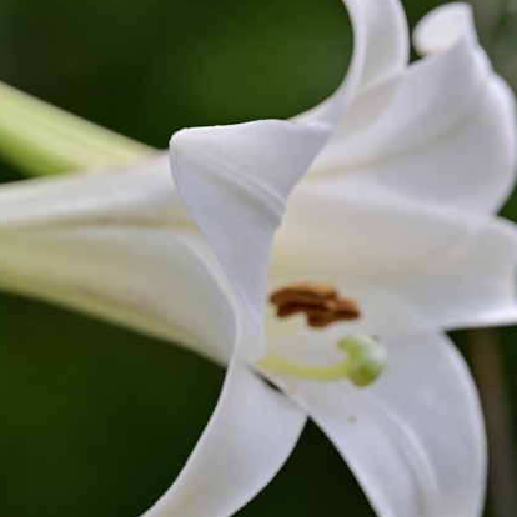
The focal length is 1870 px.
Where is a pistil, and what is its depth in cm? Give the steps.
Position in the image: (346, 367)
Opposite edges: (259, 365), (386, 357)
Span in the image = √((386 − 259)² + (365 − 357)²) = 127 px
Actual span ≈ 2.3 cm
Depth = focal length × actual span ÷ span in the image = 1870 × 2.3 ÷ 127 = 33.9 cm
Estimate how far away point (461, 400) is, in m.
0.35
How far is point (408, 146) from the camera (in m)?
0.35
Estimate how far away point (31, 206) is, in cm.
34.7
